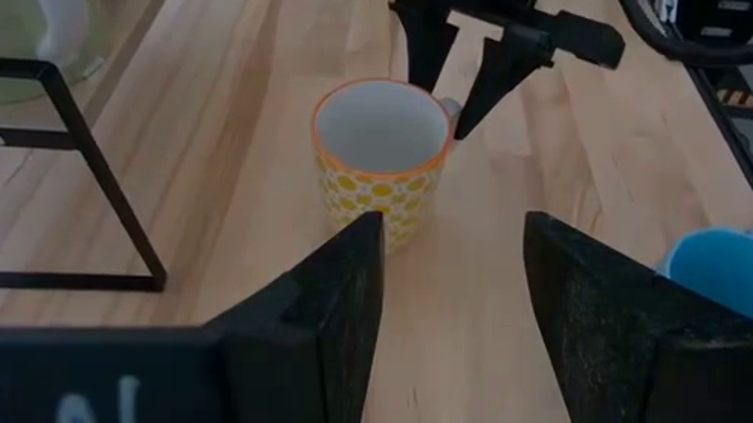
Measured along the approach axis, the fingertips are short of the yellow-patterned mug at <381, 122> by 22 centimetres.
With the gripper as reference, the yellow-patterned mug at <381, 122> sits to the left.
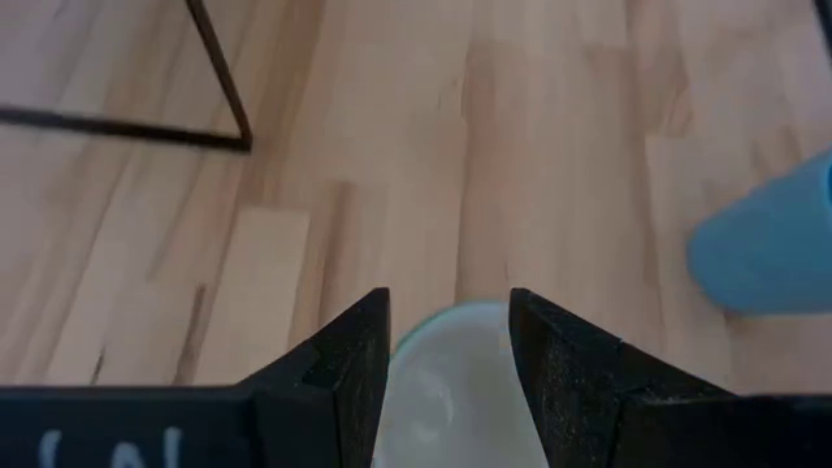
Measured along the approach axis, the fingertips are short of the dark metal frame bar at <226, 143> by 17 centimetres.
With the gripper as reference, the dark metal frame bar at <226, 143> sits to the left.
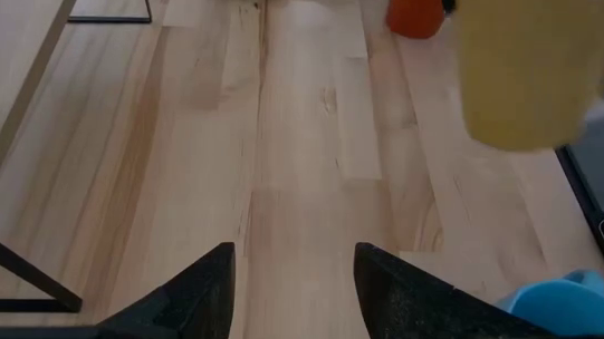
Measured along the approach axis, the fingertips are short of the teal mug at <567, 306> by 10 centimetres.
With the gripper as reference, the teal mug at <567, 306> sits to the right.
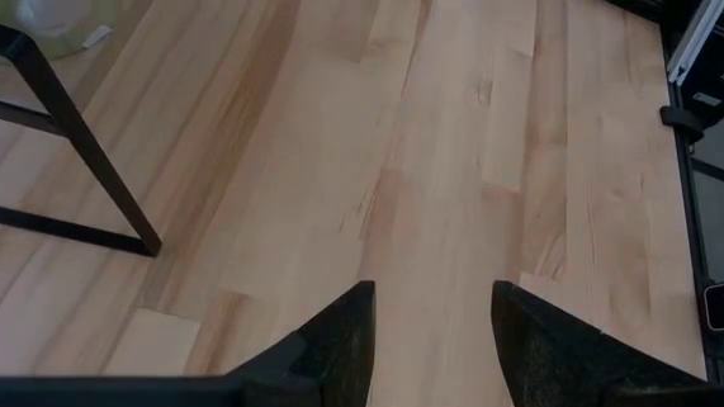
Measured along the approach axis, the fingertips are short of the dark metal frame bar at <61, 122> by 7 centimetres.
With the gripper as reference, the dark metal frame bar at <61, 122> sits to the left.
